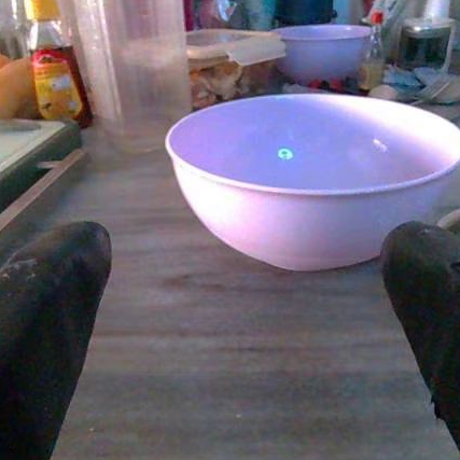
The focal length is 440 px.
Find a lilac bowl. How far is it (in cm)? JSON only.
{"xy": [314, 179], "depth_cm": 25.8}
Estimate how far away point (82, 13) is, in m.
0.333
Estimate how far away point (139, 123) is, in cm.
36.0
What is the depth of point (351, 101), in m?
0.259
